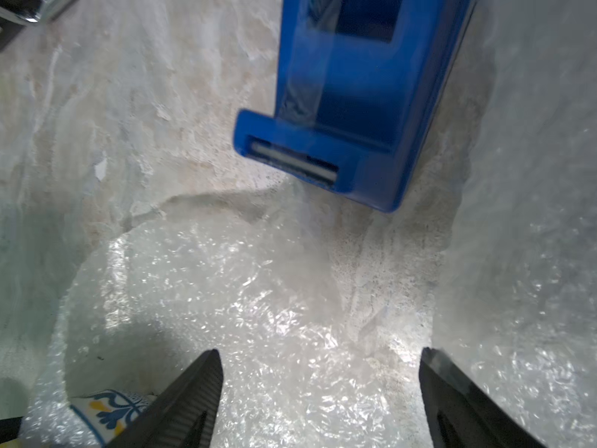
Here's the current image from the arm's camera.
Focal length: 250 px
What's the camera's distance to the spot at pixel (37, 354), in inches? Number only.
11.3
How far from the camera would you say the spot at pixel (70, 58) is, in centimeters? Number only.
22.6
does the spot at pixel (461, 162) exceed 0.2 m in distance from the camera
nope
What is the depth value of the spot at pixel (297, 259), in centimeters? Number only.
15.1
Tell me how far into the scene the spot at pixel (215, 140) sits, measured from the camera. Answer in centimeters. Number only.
16.8
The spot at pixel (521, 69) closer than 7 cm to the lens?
nope
